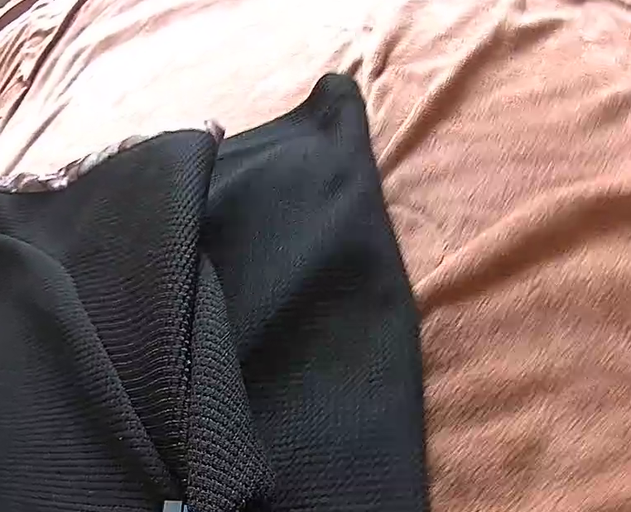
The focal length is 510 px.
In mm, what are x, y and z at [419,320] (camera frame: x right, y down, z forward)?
(33, 19, 163)

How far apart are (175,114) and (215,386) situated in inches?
8.69

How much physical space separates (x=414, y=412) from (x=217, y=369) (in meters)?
0.055

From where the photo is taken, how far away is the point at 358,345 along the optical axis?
0.150 meters

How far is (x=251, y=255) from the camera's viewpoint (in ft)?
0.565

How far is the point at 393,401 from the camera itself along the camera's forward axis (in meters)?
0.138

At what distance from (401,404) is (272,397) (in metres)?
0.036

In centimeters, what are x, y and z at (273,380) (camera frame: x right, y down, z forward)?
(-1.1, 3.4, 14.2)

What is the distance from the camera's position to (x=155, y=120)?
0.994 ft

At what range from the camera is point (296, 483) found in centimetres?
11.8

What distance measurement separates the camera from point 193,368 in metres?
0.127

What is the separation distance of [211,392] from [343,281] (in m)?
0.059

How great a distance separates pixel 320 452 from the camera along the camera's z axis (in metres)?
0.125

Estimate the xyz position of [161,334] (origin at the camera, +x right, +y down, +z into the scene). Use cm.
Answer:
(-4.2, 2.1, 13.7)

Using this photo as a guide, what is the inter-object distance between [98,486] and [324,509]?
0.215 feet

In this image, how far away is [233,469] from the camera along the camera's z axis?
107 mm

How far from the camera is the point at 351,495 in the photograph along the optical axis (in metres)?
0.117
